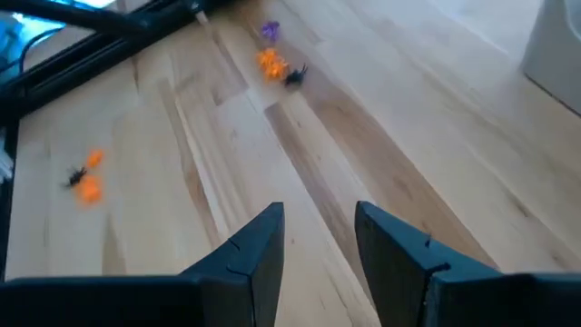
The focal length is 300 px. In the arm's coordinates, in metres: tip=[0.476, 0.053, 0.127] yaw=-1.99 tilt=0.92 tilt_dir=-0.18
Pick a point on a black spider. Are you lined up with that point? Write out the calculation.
Black spider: pixel (295, 77)
Going straight down, the gripper lands at: (361, 274)
Error right in the image ≈ -0.049 m
Error up in the image ≈ 0.205 m
Image right, in the arm's axes = (cos(yaw), sin(yaw)) = (cos(-1.99), sin(-1.99)) = (-0.407, -0.913)
Image up, in the arm's axes = (-sin(yaw), cos(yaw)) = (0.913, -0.407)
Move = error right × image right + error up × image up = -0.049 × (-0.407, -0.913) + 0.205 × (0.913, -0.407) = (0.207, -0.039) m
Target = tip + move = (0.476, 0.053) + (0.207, -0.039) = (0.683, 0.014) m
Distance to move = √(0.207² + (-0.039)²) = 0.211 m
Lined up (within 0.02 m)? 0.211 ≥ 0.02, so no
